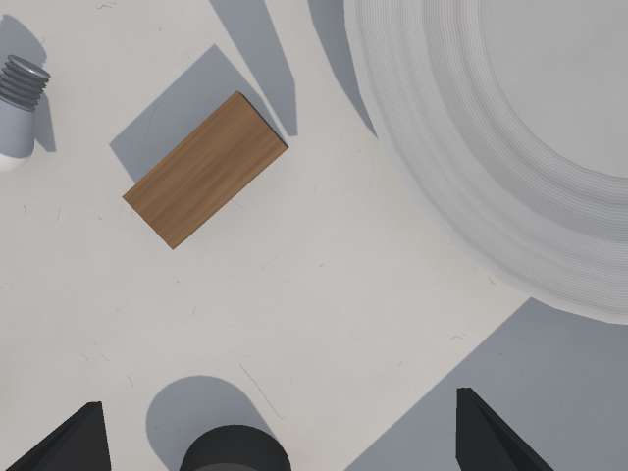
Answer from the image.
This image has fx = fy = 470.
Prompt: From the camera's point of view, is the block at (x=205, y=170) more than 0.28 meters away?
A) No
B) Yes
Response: A

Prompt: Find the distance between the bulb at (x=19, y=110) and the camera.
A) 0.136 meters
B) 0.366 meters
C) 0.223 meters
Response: A

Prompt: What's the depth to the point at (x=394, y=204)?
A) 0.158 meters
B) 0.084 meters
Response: A

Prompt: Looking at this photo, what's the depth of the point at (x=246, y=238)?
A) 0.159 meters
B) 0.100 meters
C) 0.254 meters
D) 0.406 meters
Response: A

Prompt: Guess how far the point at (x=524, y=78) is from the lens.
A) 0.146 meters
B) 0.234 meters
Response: A

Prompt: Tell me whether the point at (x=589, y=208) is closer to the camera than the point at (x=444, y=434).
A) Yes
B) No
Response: A

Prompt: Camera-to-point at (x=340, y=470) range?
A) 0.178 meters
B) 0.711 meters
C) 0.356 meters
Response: A

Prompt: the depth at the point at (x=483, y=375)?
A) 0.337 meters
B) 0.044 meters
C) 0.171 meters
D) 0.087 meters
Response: C

